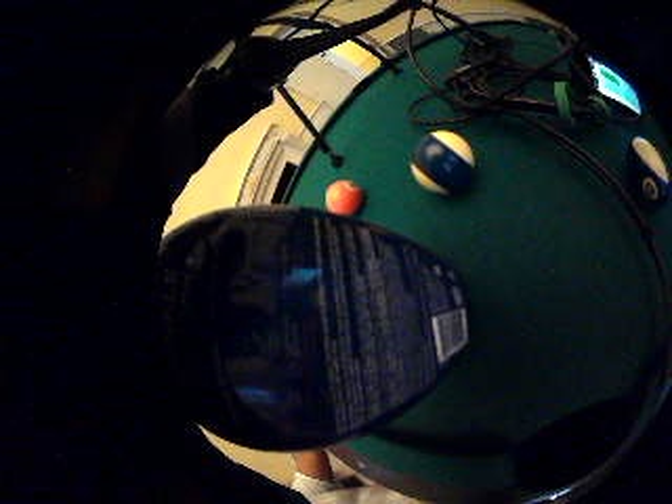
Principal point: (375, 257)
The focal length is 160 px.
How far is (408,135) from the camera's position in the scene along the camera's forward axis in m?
0.212

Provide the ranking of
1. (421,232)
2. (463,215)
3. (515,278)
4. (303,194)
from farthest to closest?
(303,194)
(421,232)
(463,215)
(515,278)

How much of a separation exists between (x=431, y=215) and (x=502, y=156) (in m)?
0.098

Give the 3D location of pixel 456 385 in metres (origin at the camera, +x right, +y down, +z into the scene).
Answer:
(0.070, 0.111, 0.103)

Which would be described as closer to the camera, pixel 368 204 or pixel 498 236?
pixel 498 236

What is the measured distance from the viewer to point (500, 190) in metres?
0.109

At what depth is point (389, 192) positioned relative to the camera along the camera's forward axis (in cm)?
21.9

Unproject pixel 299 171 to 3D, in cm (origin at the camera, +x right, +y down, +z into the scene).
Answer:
(-53.4, -60.3, 94.5)

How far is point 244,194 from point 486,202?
3.150 metres

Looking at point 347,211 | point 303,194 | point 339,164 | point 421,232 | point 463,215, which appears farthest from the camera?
point 303,194

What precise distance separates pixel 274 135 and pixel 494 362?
3.324 meters

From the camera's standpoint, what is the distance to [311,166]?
0.744 metres

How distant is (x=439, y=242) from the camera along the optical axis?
149 mm

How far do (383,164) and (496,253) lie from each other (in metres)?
0.223

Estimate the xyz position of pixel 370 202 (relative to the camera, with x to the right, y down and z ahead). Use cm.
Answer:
(-0.9, -8.9, 24.9)

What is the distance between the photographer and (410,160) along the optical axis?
0.198m

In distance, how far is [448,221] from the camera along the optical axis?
0.478ft

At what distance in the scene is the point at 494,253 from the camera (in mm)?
109

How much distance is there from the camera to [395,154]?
22.6cm

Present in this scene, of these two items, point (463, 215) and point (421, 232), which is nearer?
point (463, 215)

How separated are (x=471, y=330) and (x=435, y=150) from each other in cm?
15.0

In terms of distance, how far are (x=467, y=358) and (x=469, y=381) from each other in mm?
22

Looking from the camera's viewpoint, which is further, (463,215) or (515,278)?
(463,215)
